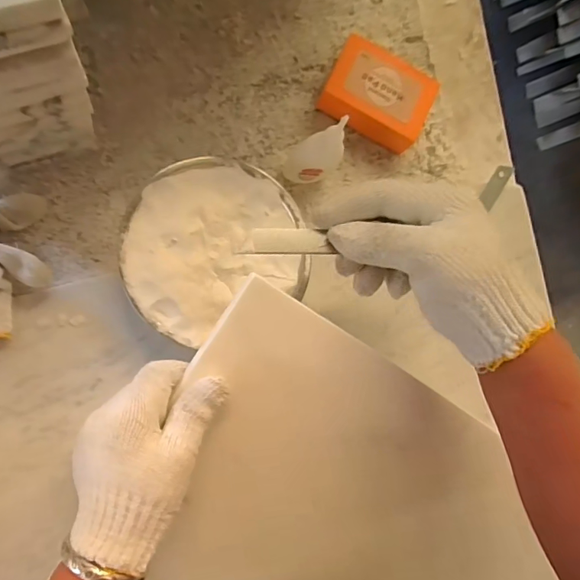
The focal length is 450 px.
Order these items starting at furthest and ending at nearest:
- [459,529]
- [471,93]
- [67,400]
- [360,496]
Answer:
[471,93], [459,529], [360,496], [67,400]

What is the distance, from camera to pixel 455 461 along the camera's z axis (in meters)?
0.391

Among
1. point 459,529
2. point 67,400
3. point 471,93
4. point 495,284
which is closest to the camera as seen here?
point 495,284

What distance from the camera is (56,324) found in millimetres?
353

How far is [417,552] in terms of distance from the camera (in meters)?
0.420

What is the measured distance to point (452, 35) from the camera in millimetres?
503

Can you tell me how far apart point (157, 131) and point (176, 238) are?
0.118 m

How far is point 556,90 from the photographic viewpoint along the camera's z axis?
134.1 cm

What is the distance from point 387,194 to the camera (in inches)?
11.71

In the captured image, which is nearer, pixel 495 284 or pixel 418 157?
pixel 495 284

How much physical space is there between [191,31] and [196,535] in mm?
433

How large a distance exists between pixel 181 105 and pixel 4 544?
408mm

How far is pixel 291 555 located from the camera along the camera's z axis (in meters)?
0.380

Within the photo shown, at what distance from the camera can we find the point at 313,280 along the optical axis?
0.438 metres

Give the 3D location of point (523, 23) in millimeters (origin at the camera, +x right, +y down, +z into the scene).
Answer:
(614, -699, 1398)

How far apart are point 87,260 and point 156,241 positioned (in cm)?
8.0

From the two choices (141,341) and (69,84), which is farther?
(141,341)

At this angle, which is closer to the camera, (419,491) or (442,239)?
(442,239)

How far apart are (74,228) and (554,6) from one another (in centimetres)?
139.9

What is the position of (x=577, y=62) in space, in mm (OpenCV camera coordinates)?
(768, -601, 1418)

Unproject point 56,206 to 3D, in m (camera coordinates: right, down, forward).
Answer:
(-0.202, -0.069, 0.374)

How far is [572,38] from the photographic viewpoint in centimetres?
129.3

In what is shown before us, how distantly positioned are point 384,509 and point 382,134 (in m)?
0.340
